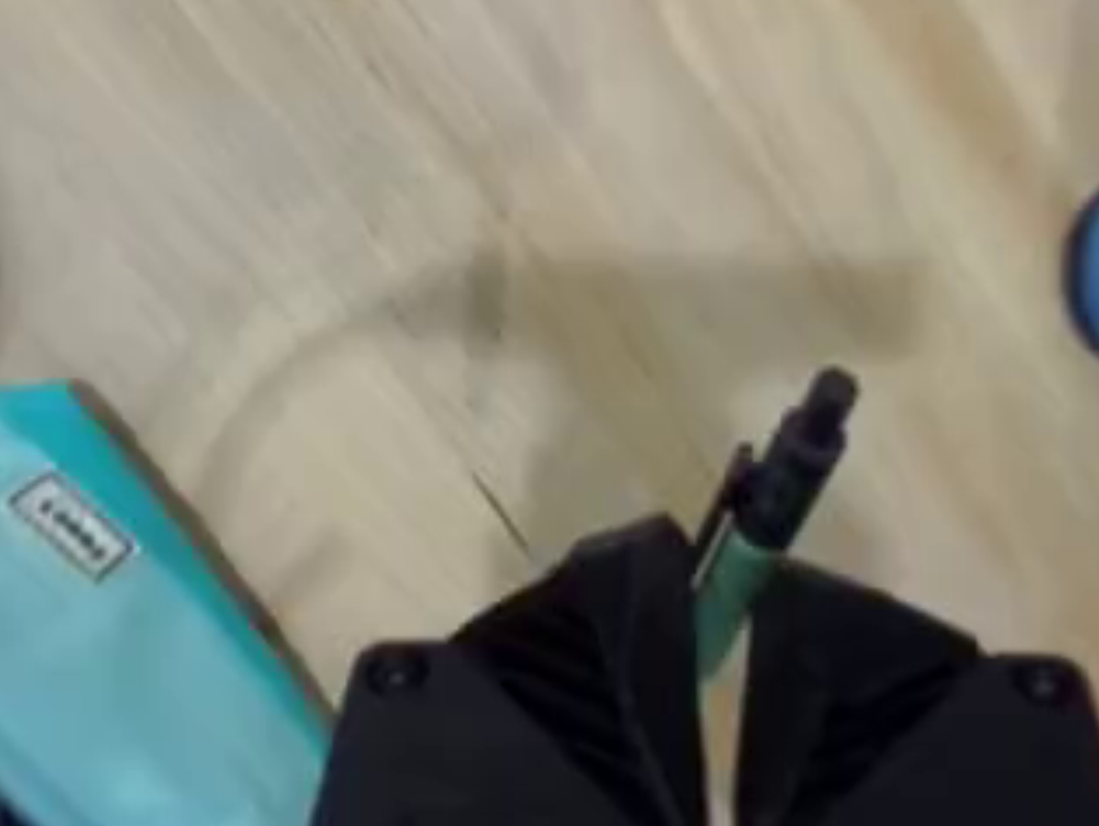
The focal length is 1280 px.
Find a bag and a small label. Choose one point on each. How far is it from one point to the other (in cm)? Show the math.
Bag: at (85, 719), depth ~ 34.9 cm
Small label: at (54, 509), depth ~ 36.6 cm
Gap across the image ~ 6.0 cm
Depth gap = 36.6 - 34.9 = 1.7 cm
Total distance = sqrt(gap across the image**2 + depth gap**2) = sqrt(6.0**2 + 1.7**2) = 6.2 cm
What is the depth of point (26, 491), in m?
0.363
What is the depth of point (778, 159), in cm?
45.2
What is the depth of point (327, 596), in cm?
43.3
